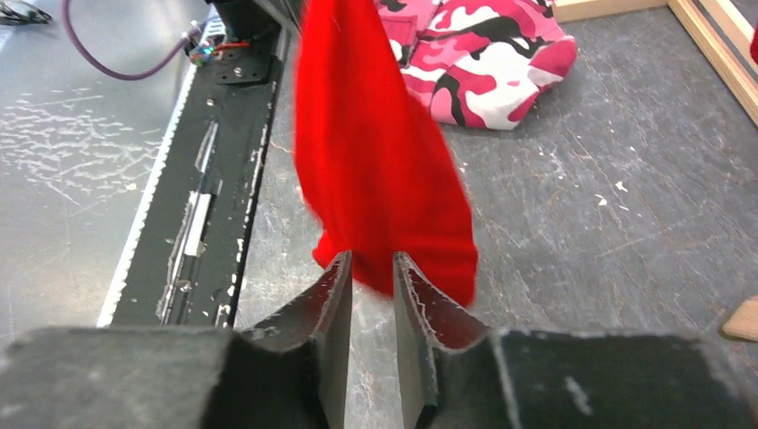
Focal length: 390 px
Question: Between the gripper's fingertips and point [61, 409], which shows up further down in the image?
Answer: In the image, point [61, 409] appears further down.

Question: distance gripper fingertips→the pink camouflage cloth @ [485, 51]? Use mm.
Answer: My estimate: 342 millimetres.

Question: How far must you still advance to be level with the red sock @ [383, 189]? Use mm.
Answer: About 18 millimetres along the axis.

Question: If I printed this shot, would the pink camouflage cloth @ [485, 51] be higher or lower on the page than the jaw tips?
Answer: In the shot, the pink camouflage cloth @ [485, 51] appears higher than the jaw tips.

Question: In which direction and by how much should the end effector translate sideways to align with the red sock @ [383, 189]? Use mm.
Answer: It's 4 millimetres to the right.

